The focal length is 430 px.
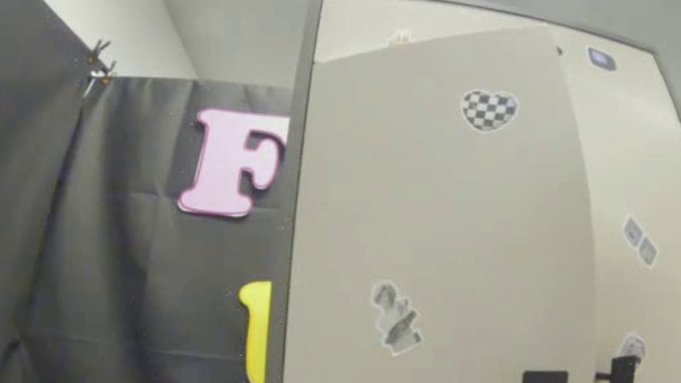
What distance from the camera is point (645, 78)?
487 mm

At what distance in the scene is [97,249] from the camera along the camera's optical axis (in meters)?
0.858

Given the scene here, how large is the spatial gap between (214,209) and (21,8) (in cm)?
85.0

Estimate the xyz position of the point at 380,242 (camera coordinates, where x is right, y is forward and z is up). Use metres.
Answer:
(0.033, 0.343, -0.048)

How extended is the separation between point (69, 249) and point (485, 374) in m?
0.943

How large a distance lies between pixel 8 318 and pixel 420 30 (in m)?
0.986

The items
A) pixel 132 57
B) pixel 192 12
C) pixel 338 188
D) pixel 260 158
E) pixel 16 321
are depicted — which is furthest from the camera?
pixel 192 12

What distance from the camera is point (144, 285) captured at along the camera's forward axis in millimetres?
855

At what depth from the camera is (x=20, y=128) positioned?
792 mm

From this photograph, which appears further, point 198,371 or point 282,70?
point 282,70

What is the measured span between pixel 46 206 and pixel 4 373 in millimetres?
472

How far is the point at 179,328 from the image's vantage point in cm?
83.2

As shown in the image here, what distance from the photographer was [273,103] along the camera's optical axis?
121.1 cm

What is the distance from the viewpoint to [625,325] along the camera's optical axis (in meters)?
0.327

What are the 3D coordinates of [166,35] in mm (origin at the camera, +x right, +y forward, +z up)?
(-1044, 2251, 1118)

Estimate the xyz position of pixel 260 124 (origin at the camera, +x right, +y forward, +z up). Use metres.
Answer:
(-0.223, 1.147, 0.218)

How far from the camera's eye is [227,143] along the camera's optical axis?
3.597 feet

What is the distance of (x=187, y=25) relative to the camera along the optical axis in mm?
2459

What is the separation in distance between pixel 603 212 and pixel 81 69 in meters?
1.351

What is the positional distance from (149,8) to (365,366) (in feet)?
7.931

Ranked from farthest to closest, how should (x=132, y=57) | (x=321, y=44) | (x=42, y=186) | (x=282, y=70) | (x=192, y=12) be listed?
(x=282, y=70)
(x=192, y=12)
(x=132, y=57)
(x=42, y=186)
(x=321, y=44)

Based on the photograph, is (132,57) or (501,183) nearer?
(501,183)

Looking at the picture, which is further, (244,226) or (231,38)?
(231,38)
